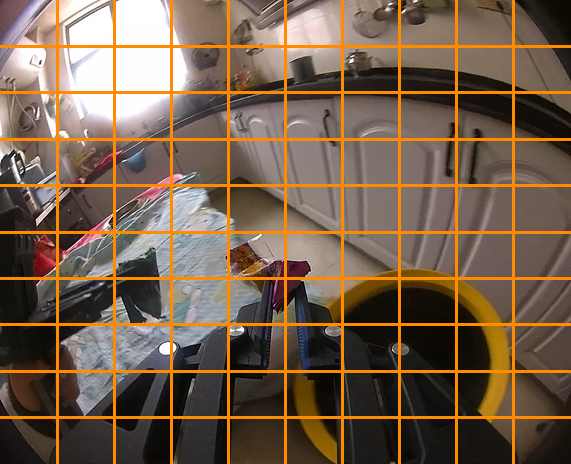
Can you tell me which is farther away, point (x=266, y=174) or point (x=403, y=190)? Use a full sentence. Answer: Of the two, point (x=266, y=174) and point (x=403, y=190), the farther is point (x=266, y=174).
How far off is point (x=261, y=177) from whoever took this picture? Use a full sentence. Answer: The camera is separated from point (x=261, y=177) by 141.1 centimeters.
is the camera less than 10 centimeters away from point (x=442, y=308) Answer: Nope.
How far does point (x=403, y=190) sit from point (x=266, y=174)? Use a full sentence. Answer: The segment joining point (x=266, y=174) and point (x=403, y=190) has a length of 92.5 centimeters.
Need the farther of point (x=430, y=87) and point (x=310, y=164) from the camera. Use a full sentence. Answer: Of point (x=430, y=87) and point (x=310, y=164), the one with the larger depth is point (x=310, y=164).
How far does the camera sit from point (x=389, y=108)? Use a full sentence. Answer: The camera's distance to point (x=389, y=108) comes out to 42.5 centimeters.
